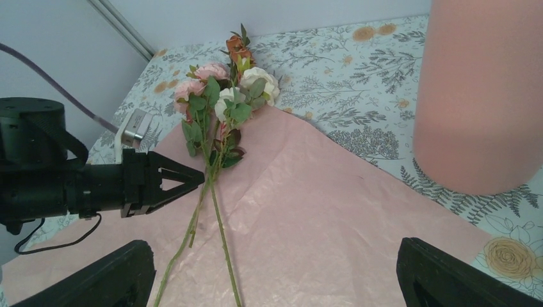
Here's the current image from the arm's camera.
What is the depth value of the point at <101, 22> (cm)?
approximately 70.7 centimeters
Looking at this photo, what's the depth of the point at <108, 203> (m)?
approximately 0.306 meters
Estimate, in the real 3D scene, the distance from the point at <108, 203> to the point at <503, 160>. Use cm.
approximately 39.6 centimeters
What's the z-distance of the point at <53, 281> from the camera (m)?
approximately 0.501 meters
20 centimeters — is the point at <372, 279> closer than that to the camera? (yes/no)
no
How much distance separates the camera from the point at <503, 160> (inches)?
approximately 9.4 inches
